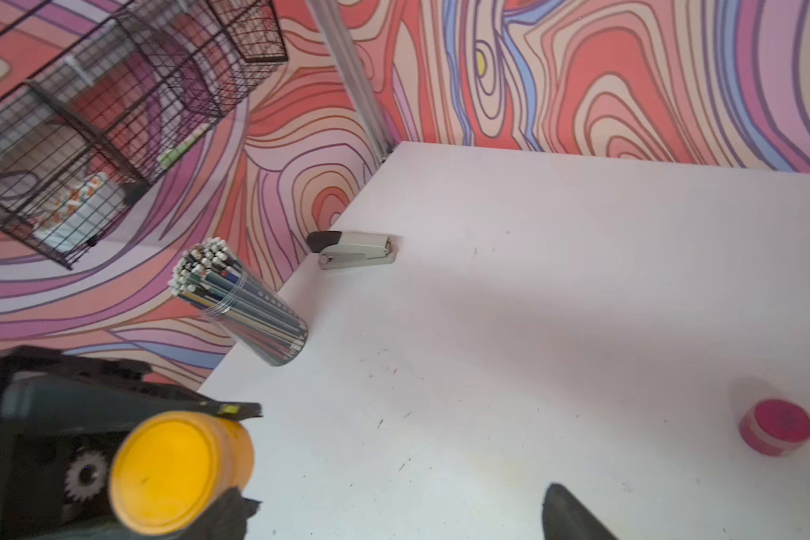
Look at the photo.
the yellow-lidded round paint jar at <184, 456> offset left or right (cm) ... left: 6.6
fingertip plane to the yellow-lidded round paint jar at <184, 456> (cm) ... 1.6
